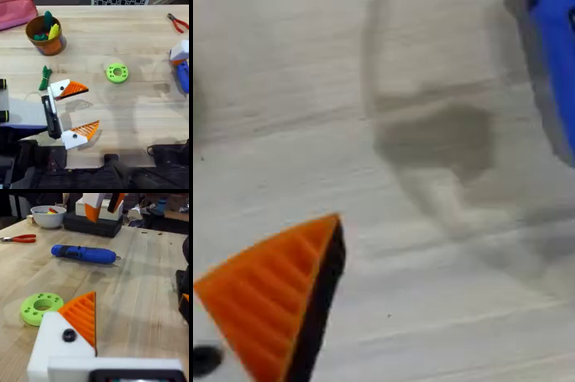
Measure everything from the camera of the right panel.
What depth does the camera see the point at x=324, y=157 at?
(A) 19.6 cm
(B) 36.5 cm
(B)
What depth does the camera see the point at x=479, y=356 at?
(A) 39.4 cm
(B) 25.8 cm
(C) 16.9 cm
(A)
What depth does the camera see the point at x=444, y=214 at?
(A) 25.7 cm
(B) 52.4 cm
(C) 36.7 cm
(C)
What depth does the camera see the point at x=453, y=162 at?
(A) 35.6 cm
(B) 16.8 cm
(A)
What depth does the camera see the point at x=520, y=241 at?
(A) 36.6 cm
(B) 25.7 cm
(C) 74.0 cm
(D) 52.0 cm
(A)
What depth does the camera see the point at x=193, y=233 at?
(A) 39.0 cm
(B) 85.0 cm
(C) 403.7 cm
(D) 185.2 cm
(A)
